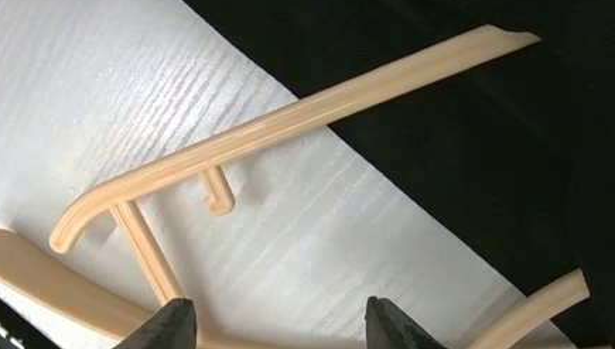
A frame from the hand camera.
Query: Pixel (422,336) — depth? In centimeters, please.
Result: About 11.3 centimeters
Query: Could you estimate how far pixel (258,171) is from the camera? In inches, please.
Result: About 8.1 inches
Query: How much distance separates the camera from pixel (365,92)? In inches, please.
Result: About 6.9 inches
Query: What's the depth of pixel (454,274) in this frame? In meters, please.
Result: About 0.198 meters
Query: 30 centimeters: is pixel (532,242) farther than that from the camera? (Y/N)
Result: N
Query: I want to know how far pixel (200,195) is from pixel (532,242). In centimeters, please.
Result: About 10.9 centimeters
